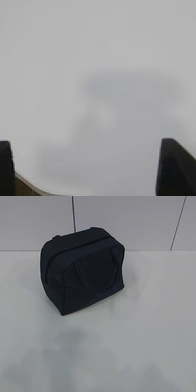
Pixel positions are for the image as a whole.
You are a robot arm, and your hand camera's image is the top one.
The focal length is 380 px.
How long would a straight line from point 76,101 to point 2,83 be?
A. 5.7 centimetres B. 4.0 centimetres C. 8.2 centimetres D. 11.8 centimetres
C

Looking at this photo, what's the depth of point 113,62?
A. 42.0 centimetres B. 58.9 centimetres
A

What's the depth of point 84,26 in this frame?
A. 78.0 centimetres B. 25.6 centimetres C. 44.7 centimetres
C

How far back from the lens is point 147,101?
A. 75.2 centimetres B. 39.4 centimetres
B

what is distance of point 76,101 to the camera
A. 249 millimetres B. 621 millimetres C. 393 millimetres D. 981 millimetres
C

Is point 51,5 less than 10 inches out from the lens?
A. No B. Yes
A

